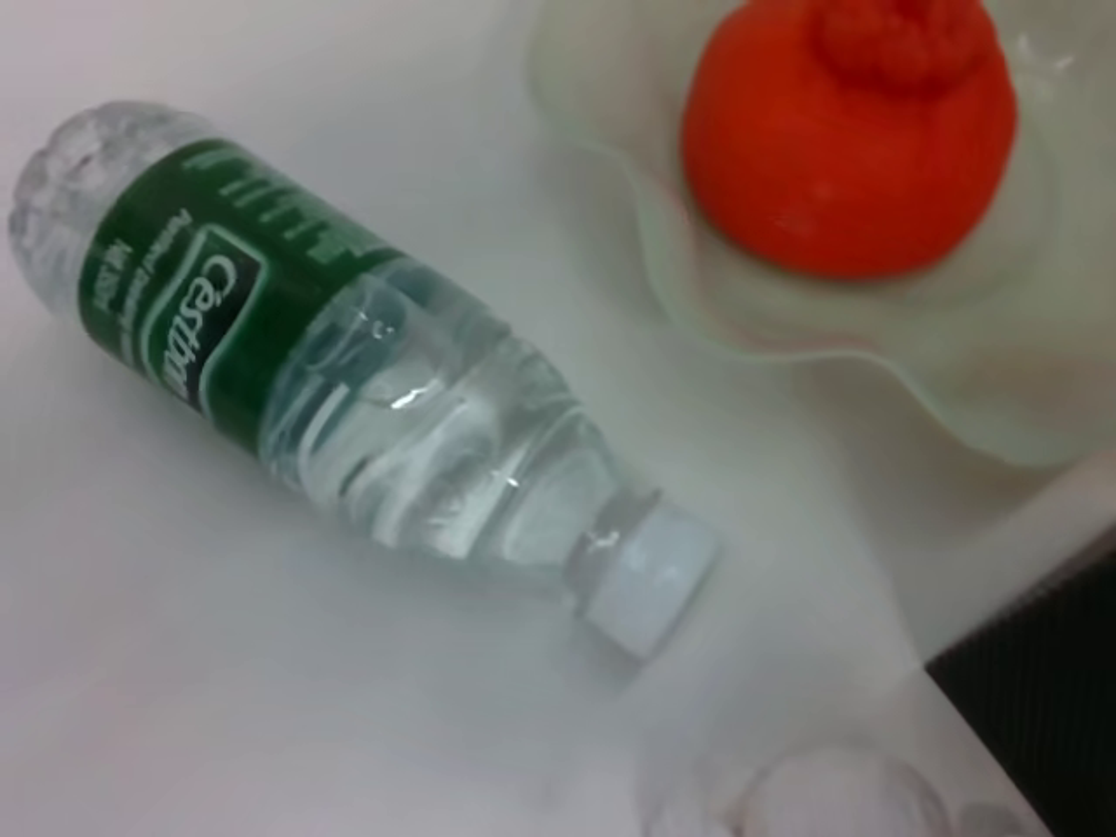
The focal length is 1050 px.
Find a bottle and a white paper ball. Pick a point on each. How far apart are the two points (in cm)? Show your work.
Bottle: pixel (351, 367), depth ~ 22.2 cm
White paper ball: pixel (837, 801), depth ~ 24.2 cm
Difference in the image plane ~ 14.5 cm
Depth difference = 24.2 - 22.2 = 2.0 cm
Straight-line distance = sqrt(difference in the image plane**2 + depth difference**2) = sqrt(14.5**2 + 2.0**2) = 14.6 cm
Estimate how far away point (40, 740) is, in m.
0.242
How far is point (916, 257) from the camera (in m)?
0.284
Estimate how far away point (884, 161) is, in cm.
26.2
